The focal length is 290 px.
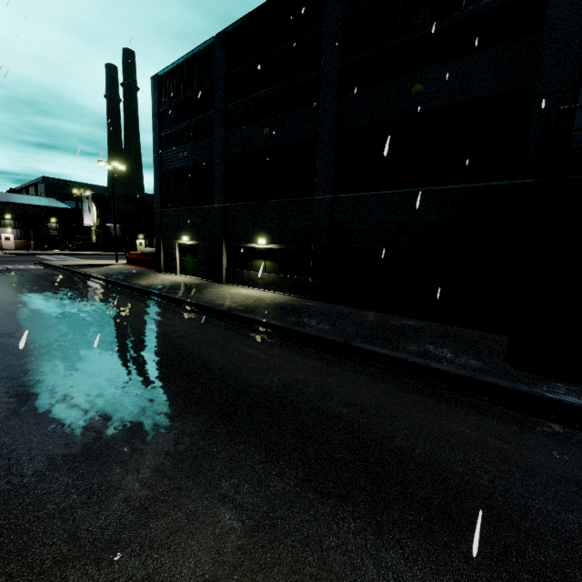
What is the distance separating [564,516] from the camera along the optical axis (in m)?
3.24

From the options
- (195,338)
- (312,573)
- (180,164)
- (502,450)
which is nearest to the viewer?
(312,573)

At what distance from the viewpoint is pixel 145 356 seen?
7.14 metres

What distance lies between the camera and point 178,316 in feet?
36.6

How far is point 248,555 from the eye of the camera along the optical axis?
2.70 meters

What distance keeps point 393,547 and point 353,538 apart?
38 cm

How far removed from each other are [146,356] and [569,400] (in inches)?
347

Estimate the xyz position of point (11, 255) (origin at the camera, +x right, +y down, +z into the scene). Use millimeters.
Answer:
(-35495, -4444, 36938)

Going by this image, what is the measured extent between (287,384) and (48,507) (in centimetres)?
390

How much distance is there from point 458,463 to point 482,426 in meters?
1.28

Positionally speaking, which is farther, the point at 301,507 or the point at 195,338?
the point at 195,338

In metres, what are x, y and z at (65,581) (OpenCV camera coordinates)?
(-1.89, 2.43, 2.43)

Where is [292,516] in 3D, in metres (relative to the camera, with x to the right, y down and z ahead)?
(0.01, 2.41, 3.10)

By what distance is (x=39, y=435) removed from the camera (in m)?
4.19

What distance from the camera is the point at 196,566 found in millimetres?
2582

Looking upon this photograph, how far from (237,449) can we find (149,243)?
60725 millimetres

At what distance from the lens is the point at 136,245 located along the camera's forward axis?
182 feet

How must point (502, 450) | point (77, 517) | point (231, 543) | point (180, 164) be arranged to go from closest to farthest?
1. point (231, 543)
2. point (77, 517)
3. point (502, 450)
4. point (180, 164)

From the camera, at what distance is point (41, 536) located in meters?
2.79

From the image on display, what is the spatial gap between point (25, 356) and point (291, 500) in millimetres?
7289

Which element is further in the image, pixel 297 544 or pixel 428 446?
pixel 428 446

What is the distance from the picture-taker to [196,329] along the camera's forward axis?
9523mm

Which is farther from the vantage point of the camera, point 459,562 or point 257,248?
point 257,248
